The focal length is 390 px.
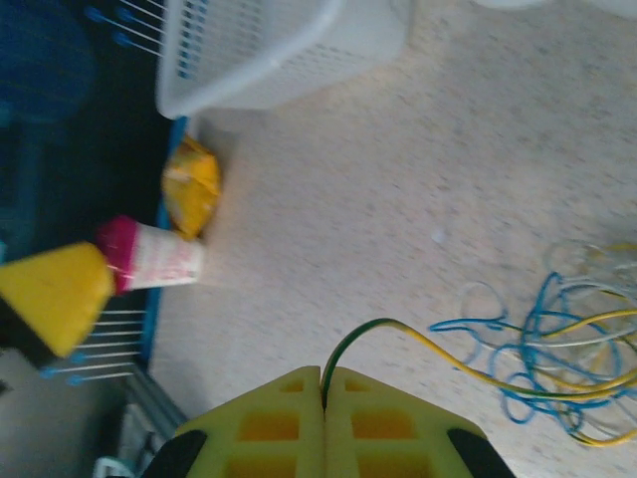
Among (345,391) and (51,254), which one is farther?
(51,254)

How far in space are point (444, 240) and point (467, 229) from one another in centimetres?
1.7

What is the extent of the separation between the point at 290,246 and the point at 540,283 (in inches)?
8.84

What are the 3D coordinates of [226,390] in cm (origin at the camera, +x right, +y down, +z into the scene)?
(-10.6, 16.8, 44.0)

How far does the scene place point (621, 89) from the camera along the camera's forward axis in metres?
0.194

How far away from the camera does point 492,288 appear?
233mm

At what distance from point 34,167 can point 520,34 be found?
0.604 metres

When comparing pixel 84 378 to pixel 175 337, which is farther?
pixel 84 378

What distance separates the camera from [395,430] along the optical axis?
0.239 feet

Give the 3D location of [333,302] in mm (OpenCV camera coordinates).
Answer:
(12, 50, 329)

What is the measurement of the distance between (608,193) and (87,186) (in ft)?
2.086

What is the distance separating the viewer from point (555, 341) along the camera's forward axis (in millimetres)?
206

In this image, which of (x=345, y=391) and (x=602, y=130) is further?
(x=602, y=130)

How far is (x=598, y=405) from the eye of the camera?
0.621 ft

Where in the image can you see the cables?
(567, 358)

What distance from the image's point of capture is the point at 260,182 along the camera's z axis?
1.403 feet

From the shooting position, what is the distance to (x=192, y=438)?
0.062 meters

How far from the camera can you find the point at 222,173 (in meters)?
0.493

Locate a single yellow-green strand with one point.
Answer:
(412,334)
